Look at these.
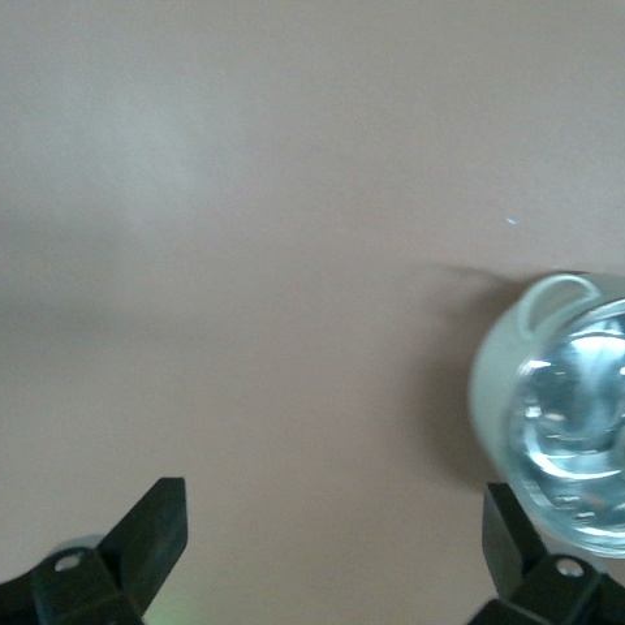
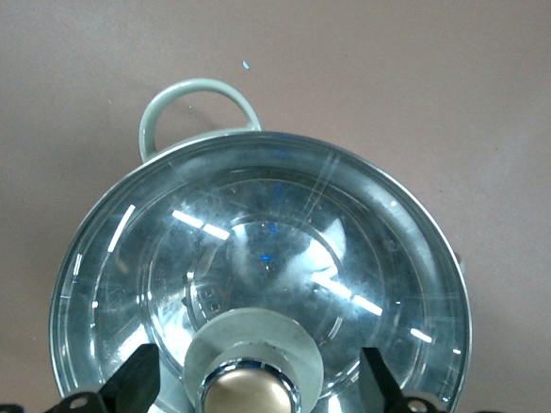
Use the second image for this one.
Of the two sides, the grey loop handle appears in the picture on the left.
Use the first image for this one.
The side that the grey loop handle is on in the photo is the right.
